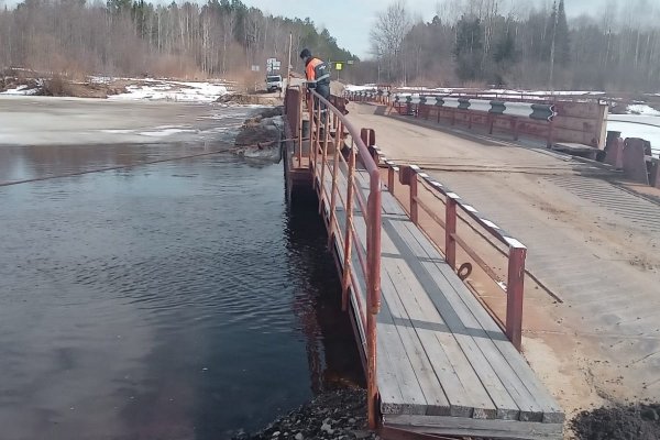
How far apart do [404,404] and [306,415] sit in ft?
5.11

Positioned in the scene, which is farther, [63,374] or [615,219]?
[615,219]

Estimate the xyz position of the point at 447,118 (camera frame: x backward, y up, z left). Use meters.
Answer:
(-23.00, 3.50, -4.03)

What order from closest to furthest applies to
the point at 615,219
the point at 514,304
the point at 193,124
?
1. the point at 514,304
2. the point at 615,219
3. the point at 193,124

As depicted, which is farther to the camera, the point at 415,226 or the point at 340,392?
the point at 415,226

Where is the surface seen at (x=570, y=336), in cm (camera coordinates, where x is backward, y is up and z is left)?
(-510, -89, -184)

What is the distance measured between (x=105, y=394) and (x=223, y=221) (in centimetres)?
598

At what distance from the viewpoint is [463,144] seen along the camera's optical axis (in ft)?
51.1

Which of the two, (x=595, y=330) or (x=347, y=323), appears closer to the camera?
(x=595, y=330)

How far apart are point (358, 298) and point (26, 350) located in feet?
10.8

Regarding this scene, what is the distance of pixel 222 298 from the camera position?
7445 millimetres

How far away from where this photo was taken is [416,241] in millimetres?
6598

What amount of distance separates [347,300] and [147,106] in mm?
47785

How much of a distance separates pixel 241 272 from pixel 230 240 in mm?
1545

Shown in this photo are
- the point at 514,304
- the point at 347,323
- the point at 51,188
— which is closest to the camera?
the point at 514,304

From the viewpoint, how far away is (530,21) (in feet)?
259

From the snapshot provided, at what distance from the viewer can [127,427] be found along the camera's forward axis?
4.79 m

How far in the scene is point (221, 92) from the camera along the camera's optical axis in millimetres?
71312

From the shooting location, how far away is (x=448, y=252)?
5938mm

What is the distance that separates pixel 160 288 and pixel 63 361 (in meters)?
1.98

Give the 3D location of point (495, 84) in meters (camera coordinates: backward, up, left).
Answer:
(-70.56, 14.35, -17.49)

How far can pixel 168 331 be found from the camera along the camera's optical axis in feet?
21.3

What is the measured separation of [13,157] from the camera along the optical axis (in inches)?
712
